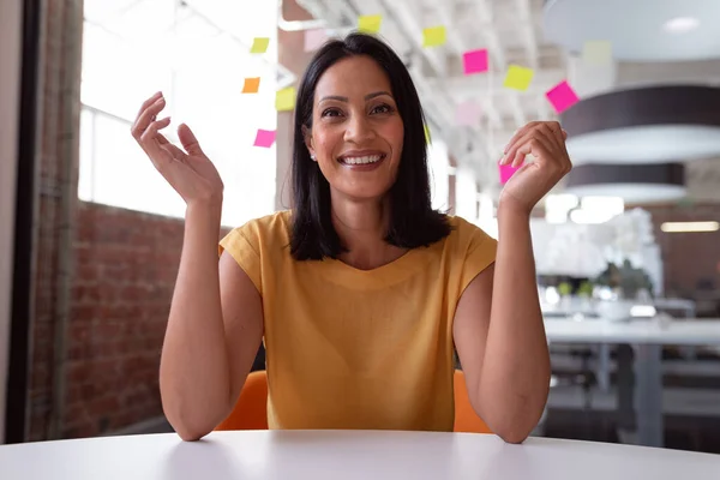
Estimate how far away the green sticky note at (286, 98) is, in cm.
341.2
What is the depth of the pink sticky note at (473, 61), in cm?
329.7
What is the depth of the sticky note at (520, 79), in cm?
316.0
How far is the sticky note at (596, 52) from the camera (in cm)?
286.9
